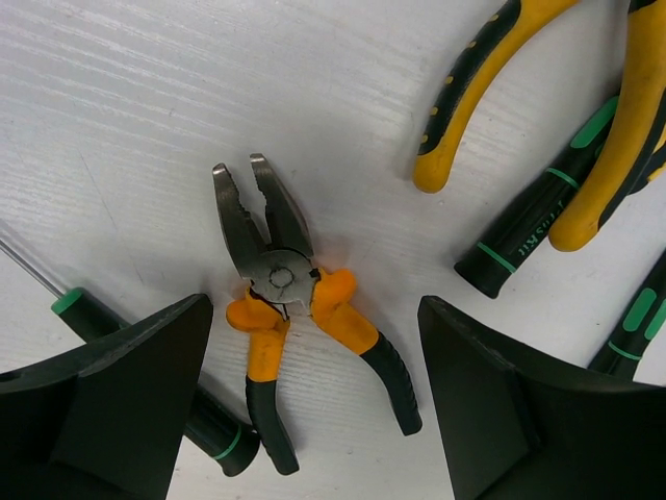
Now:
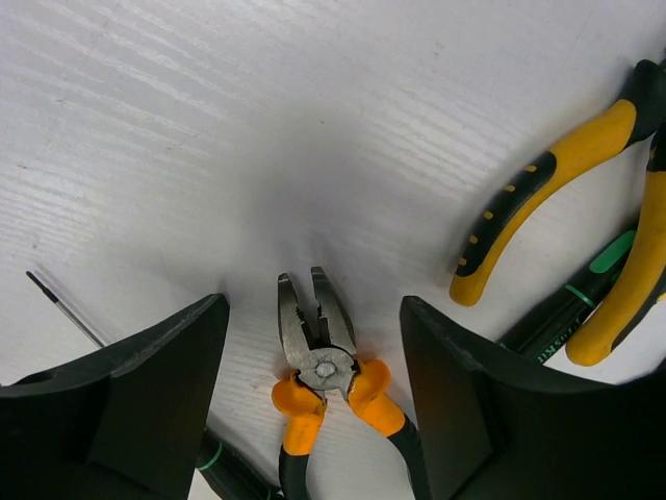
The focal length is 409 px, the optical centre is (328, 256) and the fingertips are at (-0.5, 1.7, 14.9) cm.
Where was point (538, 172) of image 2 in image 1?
[501, 21]
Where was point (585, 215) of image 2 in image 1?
[561, 82]
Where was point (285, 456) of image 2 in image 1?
[251, 385]
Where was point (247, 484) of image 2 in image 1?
[213, 420]
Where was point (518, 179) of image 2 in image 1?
[479, 33]
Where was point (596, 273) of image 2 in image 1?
[578, 148]
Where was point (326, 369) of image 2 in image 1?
[282, 277]
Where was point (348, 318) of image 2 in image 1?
[302, 218]
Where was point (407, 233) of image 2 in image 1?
[359, 114]
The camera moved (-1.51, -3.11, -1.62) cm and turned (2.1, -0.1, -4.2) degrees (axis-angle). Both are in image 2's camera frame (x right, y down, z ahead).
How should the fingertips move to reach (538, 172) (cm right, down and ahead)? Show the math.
Match in image 1: (501, 21)
Lens distortion: small
Corrected for the turn = (501, 21) rotated by (-2.1, 0.1, 4.2) degrees = (514, 53)
Shift in y = 53 - 172 = -119 px
Pixels from centre = 53 - 256 = -203 px
Depth = (focal length × move down - pixels from centre × move ahead) / shift = (409 × (-3.11) - (-203) × (-1.62)) / (-119) = (-1271.99 - 328.86) / (-119) = -1600.85 / (-119) = 13.5 cm
Right of the camera = (x - centre x) × depth / focal length = (538 - 328) × 13.5 / 409 = 6.9 cm
Down from the camera = (y - centre y) × depth / focal length = (172 - 256) × 13.5 / 409 = -2.8 cm
From the fingertips = (right, down, depth) - fingertips = (6.9, -2.8, 13.5) - (-0.5, 1.7, 14.9) = (7.4, -4.5, -1.4) cm
If I closed now, would that point be between the fingertips? no
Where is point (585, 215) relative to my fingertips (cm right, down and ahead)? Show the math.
Match in image 1: (561, 82)
Lens distortion: small
Corrected for the turn = (561, 82) rotated by (-2.1, 0.1, 4.2) degrees = (570, 116)
Shift in y = 116 - 215 = -99 px
Pixels from centre = 116 - 256 = -140 px
Depth = (focal length × move down - pixels from centre × move ahead) / shift = (409 × (-3.11) - (-140) × (-1.62)) / (-99) = (-1271.99 - 226.8) / (-99) = -1498.79 / (-99) = 15.1 cm
Right of the camera ≈ 9.6 cm
Down from the camera ≈ -1.6 cm
From the fingertips = (right, down, depth) - fingertips = (9.6, -1.6, 15.1) - (-0.5, 1.7, 14.9) = (10.1, -3.3, 0.2) cm
If I closed now, would that point be between the fingertips? no
